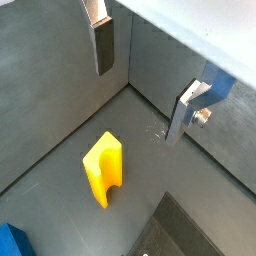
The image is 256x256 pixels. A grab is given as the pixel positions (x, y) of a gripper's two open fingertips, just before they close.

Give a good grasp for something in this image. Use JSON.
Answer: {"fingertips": [[92, 203], [115, 136]]}

